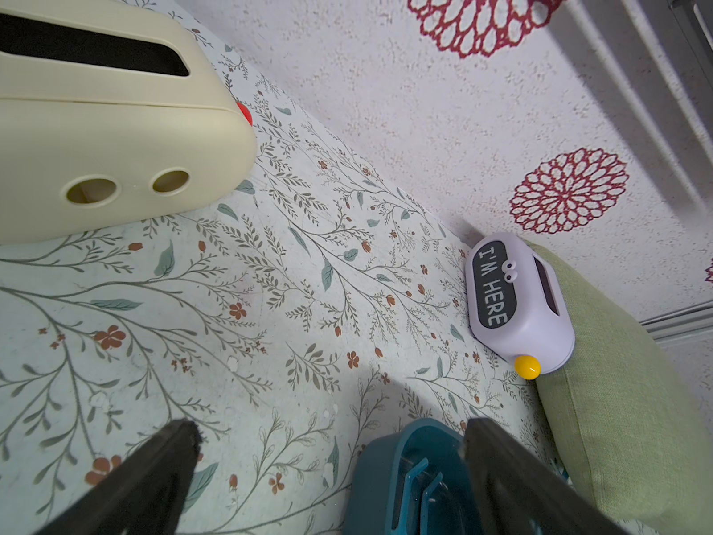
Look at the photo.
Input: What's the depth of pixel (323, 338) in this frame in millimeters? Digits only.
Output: 291
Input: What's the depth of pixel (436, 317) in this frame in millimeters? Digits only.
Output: 428
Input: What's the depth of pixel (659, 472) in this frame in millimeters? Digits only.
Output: 374
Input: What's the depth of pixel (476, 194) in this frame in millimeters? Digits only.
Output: 563
